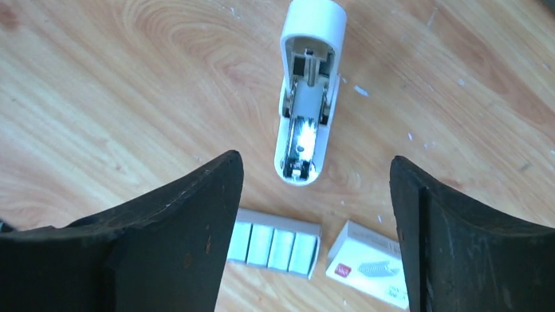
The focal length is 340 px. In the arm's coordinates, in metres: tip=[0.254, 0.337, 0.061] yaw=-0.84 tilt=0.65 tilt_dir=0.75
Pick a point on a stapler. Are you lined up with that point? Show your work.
Stapler: pixel (309, 101)
Where the gripper would land if it went straight down: (318, 140)
Error right in the image ≈ -0.003 m
Error up in the image ≈ 0.020 m
Image right, in the arm's axes = (cos(yaw), sin(yaw)) = (cos(-0.84), sin(-0.84)) = (0.667, -0.745)
Image up, in the arm's axes = (-sin(yaw), cos(yaw)) = (0.745, 0.667)
Move = error right × image right + error up × image up = -0.003 × (0.667, -0.745) + 0.020 × (0.745, 0.667) = (0.013, 0.016) m
Goal = tip + move = (0.254, 0.337) + (0.013, 0.016) = (0.267, 0.353) m
Distance to move = √(0.013² + 0.016²) = 0.021 m
Lined up (within 0.02 m)? 0.021 ≥ 0.02, so no
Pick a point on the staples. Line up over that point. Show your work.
Staples: pixel (277, 242)
Where the gripper would land if it went straight down: (318, 140)
Error right in the image ≈ -0.025 m
Error up in the image ≈ -0.064 m
Image right, in the arm's axes = (cos(yaw), sin(yaw)) = (cos(-0.84), sin(-0.84)) = (0.667, -0.745)
Image up, in the arm's axes = (-sin(yaw), cos(yaw)) = (0.745, 0.667)
Move = error right × image right + error up × image up = -0.025 × (0.667, -0.745) + (-0.064) × (0.745, 0.667) = (-0.064, -0.024) m
Goal = tip + move = (0.254, 0.337) + (-0.064, -0.024) = (0.190, 0.313) m
Distance to move = √((-0.064)² + (-0.024)²) = 0.068 m
Lined up before the move (within 0.02 m)? 0.068 ≥ 0.02, so no
